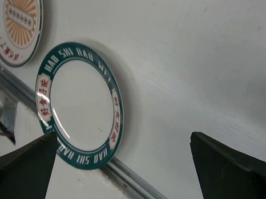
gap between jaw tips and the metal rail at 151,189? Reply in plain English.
Roughly 18.7 cm.

